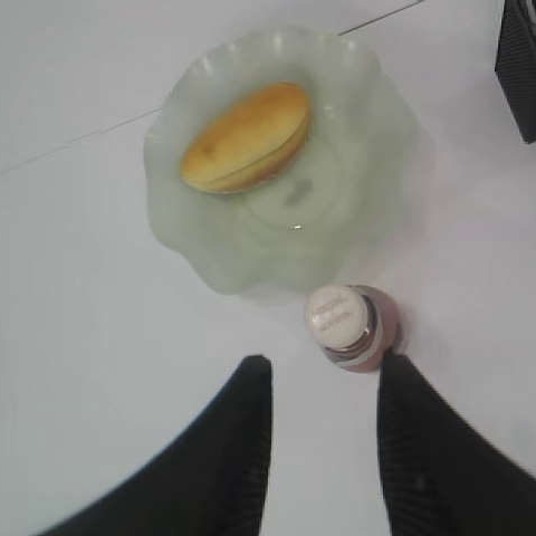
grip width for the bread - 6.1 cm
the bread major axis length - 11.3 cm
